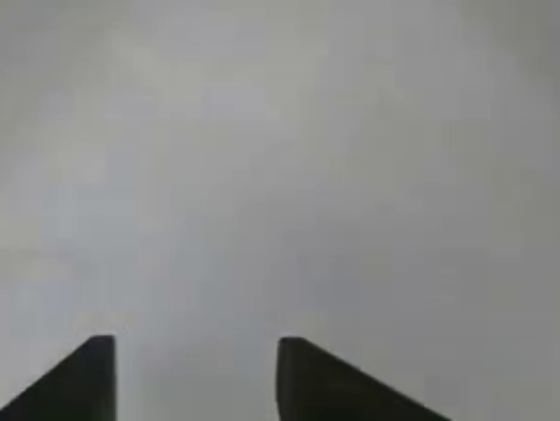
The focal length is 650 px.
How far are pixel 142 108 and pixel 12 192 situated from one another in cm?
4.0

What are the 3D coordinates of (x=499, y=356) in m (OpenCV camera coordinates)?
(0.042, 0.029, 0.137)

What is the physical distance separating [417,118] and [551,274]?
41 millimetres

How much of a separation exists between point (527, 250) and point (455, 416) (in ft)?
0.12

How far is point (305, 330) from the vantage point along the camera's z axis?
143 mm

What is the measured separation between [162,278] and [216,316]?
0.051 ft

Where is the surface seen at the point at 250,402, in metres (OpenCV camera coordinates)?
(-0.007, 0.042, 0.141)

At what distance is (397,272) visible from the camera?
142 mm

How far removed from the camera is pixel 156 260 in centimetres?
15.0

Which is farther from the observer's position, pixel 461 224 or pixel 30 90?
pixel 30 90

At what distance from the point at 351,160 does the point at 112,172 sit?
0.06 m

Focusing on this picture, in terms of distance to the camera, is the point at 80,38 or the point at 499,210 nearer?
the point at 499,210

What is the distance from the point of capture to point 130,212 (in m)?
0.15

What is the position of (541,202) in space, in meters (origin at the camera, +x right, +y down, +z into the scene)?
(0.050, -0.001, 0.141)

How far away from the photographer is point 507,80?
0.15 meters

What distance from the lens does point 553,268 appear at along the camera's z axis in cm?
13.9

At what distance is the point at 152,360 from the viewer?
0.14 m

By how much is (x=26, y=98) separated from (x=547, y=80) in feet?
0.39

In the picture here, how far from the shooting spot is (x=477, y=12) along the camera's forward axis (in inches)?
5.88

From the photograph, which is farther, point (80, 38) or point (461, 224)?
point (80, 38)

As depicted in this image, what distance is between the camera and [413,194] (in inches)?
5.67
